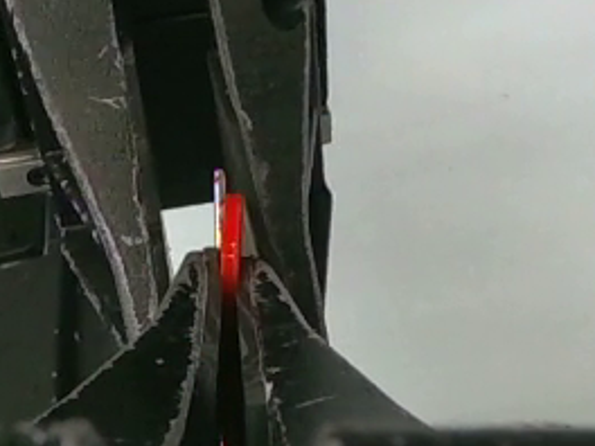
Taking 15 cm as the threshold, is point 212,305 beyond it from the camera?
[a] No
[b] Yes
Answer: [a] No
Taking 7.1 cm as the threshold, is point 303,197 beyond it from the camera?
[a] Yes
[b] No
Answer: [a] Yes
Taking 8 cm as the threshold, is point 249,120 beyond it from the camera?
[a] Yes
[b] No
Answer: [a] Yes
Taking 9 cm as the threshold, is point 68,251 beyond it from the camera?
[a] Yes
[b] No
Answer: [a] Yes
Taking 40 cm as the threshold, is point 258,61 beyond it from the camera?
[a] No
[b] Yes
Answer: [a] No
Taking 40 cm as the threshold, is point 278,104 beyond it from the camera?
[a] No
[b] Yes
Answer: [a] No
